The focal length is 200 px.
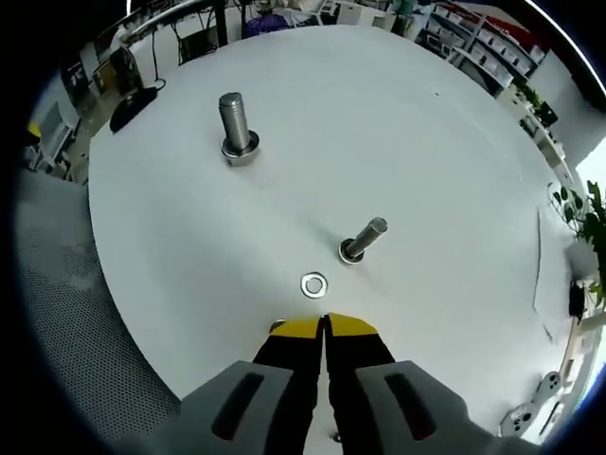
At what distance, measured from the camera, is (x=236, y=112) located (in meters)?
0.123

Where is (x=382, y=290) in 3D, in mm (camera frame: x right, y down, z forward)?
(52, 50, 145)

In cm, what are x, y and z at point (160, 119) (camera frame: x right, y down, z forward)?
(-22.6, -15.7, 19.6)

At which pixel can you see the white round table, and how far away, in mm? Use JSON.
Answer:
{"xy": [190, 236], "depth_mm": 145}

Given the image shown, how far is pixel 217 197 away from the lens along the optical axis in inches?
6.27

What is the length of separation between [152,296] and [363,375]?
16.9 cm

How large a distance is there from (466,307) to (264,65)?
0.446 metres

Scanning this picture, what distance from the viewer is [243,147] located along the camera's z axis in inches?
6.19

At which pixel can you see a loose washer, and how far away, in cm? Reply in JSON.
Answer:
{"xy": [313, 284], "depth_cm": 14.2}

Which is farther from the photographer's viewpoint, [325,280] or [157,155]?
[157,155]

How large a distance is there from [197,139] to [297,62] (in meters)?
0.239

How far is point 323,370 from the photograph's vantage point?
0.113 meters

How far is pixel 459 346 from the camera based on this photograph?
0.129 metres

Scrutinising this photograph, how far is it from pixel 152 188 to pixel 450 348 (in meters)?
0.335

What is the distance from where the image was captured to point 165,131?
0.613 ft

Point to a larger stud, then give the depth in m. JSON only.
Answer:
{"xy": [232, 128], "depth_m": 0.135}

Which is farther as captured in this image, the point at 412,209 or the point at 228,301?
the point at 412,209

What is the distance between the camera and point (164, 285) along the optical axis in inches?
4.98

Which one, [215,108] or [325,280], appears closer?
[325,280]

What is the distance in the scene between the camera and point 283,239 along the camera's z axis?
152 millimetres

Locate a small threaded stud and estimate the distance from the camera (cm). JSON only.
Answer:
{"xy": [363, 240], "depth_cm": 11.4}
